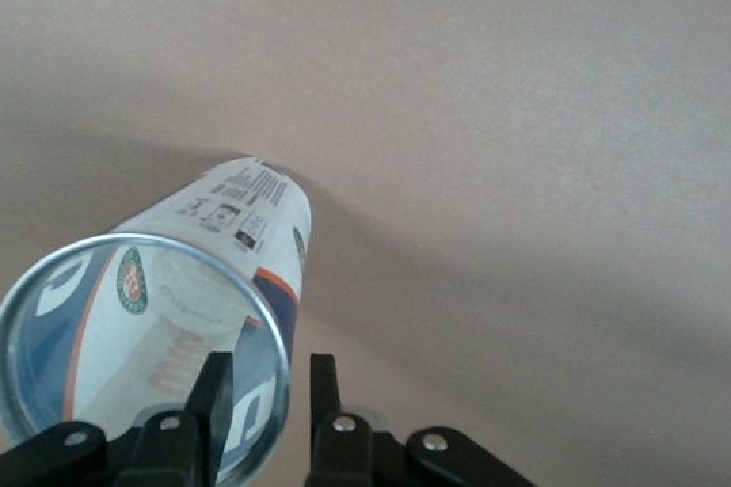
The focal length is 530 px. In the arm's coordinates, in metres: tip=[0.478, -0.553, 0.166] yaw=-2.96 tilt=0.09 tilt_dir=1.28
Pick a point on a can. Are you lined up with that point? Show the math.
Can: pixel (106, 330)
Going straight down, the gripper lands at: (269, 405)
Gap right in the picture ≈ -0.058 m
Gap up in the picture ≈ 0.018 m
Picture right, in the arm's axes = (cos(yaw), sin(yaw)) = (cos(-2.96), sin(-2.96)) = (-0.984, -0.181)
Picture up, in the arm's axes = (-sin(yaw), cos(yaw)) = (0.181, -0.984)
Move = gap right × picture right + gap up × picture up = -0.058 × (-0.984, -0.181) + 0.018 × (0.181, -0.984) = (0.060, -0.007) m
Target = tip + move = (0.478, -0.553) + (0.060, -0.007) = (0.538, -0.560) m
Length of the move = √(0.060² + (-0.007)²) = 0.060 m
Lined up (within 0.02 m)? 0.060 ≥ 0.02, so no
